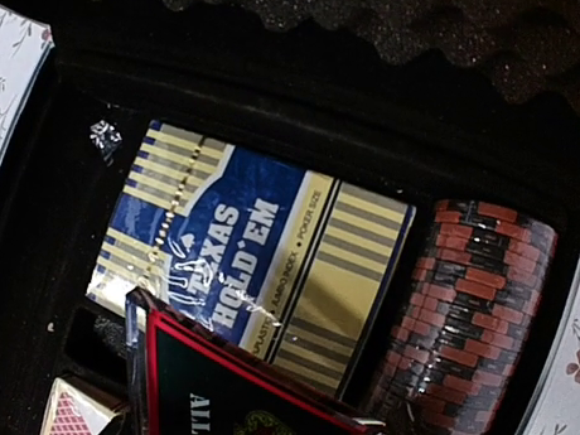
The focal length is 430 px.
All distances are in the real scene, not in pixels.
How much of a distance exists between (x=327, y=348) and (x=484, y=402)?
47 mm

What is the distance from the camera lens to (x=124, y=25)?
0.411 feet

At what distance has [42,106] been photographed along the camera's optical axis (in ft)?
0.47

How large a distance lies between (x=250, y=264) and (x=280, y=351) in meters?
0.03

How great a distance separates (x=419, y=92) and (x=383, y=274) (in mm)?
51

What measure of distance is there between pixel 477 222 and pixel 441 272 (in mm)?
16

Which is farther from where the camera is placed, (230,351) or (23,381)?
(23,381)

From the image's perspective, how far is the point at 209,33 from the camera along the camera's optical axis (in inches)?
4.72

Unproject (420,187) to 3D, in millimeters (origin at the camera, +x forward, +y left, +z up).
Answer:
(117, -37, 8)

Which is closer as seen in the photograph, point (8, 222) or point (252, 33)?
point (252, 33)

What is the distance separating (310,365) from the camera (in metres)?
0.12

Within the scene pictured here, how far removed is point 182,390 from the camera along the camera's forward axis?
0.08 metres

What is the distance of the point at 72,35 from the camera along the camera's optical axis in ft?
0.43

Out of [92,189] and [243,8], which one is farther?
[92,189]

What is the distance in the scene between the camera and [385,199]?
12.3 centimetres

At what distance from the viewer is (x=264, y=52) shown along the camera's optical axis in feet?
0.38

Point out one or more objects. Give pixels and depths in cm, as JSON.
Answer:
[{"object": "gold-and-blue striped card box", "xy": [267, 256], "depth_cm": 12.5}, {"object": "red-patterned card box", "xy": [66, 433], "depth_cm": 12.6}]

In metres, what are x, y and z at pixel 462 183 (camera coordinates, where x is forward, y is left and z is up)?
(0.108, -0.046, 0.009)
